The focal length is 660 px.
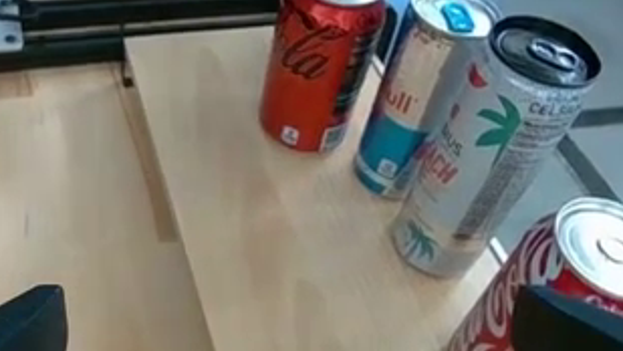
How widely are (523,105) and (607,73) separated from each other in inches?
82.35

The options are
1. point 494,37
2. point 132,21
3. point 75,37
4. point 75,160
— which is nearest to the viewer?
point 494,37

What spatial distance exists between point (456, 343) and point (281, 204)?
0.141 meters

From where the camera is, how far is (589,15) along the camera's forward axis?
244.4cm

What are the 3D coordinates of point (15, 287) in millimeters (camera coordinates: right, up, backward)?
(-190, -72, -401)

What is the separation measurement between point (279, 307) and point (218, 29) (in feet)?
1.035

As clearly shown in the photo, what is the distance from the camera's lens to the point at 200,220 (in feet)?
1.349

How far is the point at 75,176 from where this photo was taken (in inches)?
18.60

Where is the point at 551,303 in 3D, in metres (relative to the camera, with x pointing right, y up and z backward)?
(0.035, -0.019, -0.101)

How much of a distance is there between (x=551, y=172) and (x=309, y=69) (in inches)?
61.03

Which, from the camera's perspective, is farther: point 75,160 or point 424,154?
point 75,160

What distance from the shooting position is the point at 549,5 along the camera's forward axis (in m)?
2.445

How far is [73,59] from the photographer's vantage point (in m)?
0.548

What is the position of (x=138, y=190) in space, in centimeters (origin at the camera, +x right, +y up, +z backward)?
(-12.9, -1.1, -47.5)

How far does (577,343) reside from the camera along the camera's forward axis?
0.305 ft

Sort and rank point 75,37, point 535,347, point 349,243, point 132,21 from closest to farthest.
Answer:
1. point 535,347
2. point 349,243
3. point 75,37
4. point 132,21

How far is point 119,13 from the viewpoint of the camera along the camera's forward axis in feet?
1.925

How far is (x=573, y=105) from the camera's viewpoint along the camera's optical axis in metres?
0.319

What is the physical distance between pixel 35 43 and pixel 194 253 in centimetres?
26.7

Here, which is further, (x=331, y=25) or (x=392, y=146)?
(x=392, y=146)

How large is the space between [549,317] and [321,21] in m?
0.309

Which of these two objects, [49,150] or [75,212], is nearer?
[75,212]

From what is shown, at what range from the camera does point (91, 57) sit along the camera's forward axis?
0.554 m
